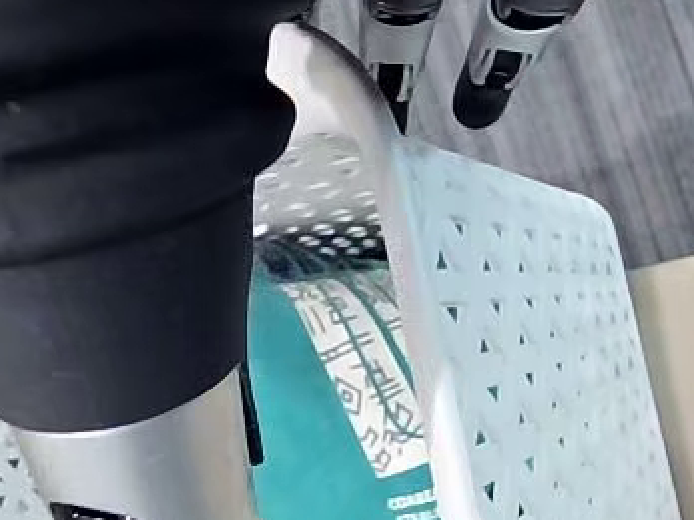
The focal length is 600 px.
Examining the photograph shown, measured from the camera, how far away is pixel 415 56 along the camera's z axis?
16.1 centimetres

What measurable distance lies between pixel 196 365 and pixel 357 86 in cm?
5.9

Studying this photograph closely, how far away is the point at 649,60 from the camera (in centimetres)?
58.1

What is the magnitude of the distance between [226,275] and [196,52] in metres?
0.023

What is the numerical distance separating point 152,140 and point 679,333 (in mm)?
200

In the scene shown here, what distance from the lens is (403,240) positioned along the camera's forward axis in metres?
0.101

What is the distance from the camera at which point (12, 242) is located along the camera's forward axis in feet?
0.160

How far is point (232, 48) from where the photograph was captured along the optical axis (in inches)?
2.01

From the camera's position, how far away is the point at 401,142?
0.340 ft

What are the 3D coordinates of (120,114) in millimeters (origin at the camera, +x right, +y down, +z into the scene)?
(-18, -12, 47)

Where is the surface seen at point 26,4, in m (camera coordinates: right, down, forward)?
(-0.022, -0.018, 0.041)

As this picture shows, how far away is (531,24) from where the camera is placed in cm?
12.8

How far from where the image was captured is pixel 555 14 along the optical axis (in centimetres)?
12.4

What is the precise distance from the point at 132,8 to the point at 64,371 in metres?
0.034

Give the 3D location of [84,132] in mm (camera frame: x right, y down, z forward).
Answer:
(-21, -10, 46)

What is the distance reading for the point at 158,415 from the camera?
0.196ft
